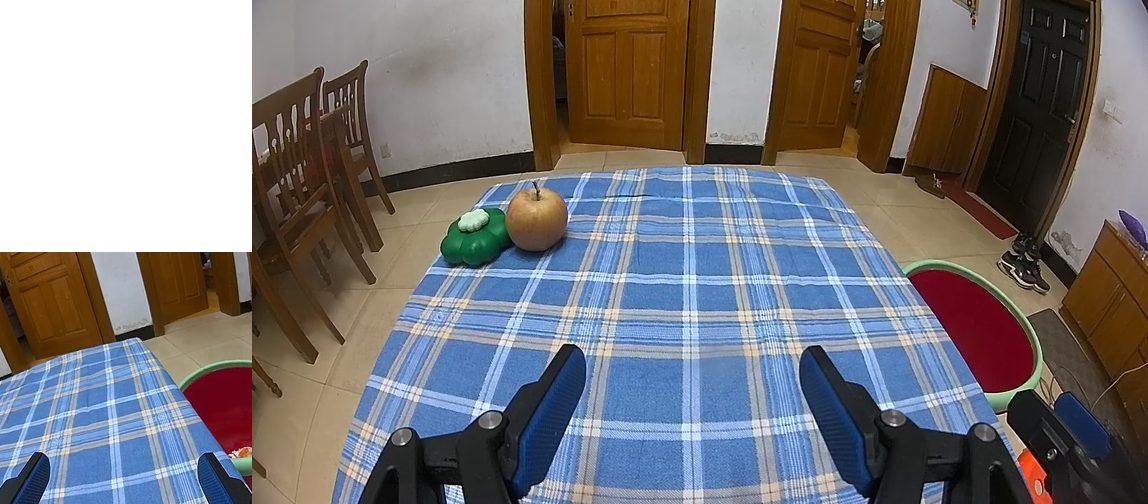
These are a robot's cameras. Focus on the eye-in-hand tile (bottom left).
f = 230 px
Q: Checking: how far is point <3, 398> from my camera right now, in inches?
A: 18.7 inches.
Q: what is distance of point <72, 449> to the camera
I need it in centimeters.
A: 28.7 centimeters.
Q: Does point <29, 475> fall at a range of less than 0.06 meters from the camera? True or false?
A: False.
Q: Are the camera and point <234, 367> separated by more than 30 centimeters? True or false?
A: True.
